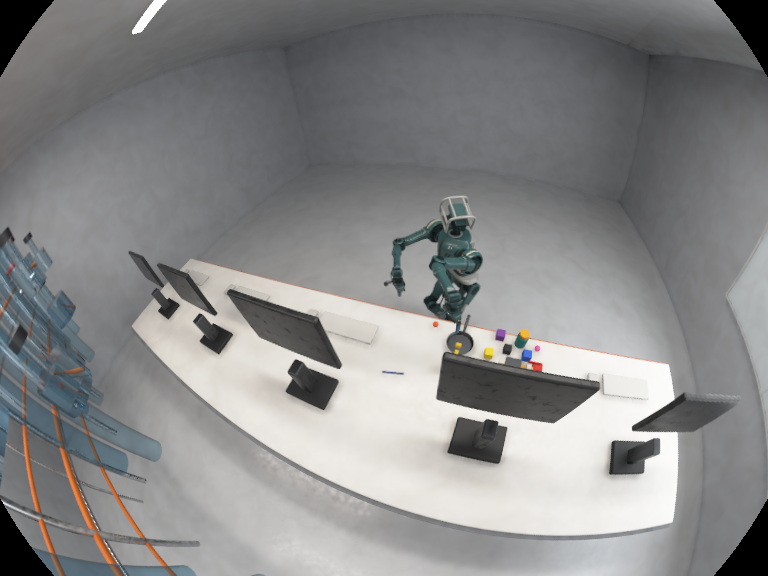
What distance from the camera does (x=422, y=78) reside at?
4340 mm

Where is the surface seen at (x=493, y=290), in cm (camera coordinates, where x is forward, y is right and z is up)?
(298.6, 131.5, -3.0)

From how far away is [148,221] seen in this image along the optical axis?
316.9cm

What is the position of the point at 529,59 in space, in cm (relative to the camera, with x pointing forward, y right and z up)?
(318.1, 282.3, 443.3)

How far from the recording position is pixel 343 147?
6.284m

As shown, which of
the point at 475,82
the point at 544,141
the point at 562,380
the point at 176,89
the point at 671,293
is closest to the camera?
the point at 562,380

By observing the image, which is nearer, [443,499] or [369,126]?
[443,499]

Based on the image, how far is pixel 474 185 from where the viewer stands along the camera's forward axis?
4982mm

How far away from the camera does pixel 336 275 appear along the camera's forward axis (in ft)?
11.437

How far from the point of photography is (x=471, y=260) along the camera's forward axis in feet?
5.225

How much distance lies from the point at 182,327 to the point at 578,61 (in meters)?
7.493

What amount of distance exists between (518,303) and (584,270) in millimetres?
1384

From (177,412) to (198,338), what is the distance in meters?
1.279

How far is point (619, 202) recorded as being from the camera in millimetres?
4260

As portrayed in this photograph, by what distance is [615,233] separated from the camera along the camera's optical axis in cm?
352.0

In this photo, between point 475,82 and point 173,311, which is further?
point 475,82

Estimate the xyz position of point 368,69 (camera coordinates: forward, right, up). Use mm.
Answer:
(4511, -349, 4920)

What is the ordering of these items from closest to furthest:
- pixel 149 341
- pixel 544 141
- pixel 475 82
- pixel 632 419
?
pixel 632 419 → pixel 149 341 → pixel 475 82 → pixel 544 141

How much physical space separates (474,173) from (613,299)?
4.105 metres

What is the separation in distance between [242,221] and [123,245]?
2.734 m

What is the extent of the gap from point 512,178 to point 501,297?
3787 mm

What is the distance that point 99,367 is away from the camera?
8.003 ft

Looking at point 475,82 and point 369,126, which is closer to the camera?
point 475,82
